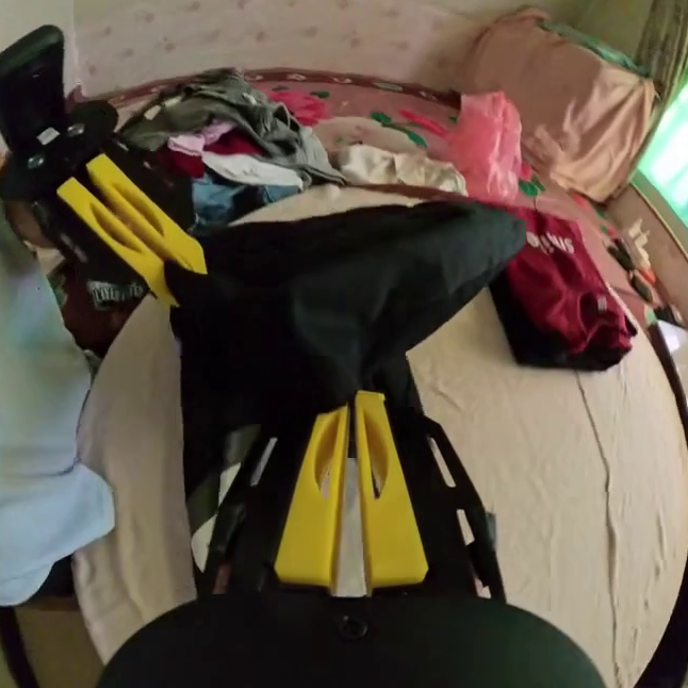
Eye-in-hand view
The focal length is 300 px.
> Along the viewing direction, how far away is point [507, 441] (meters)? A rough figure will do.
about 0.35 m
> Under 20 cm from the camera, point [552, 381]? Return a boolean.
false
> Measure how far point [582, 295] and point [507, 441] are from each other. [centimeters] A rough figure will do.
about 28 cm
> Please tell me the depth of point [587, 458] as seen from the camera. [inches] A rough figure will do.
about 14 in
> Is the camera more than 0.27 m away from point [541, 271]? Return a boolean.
true
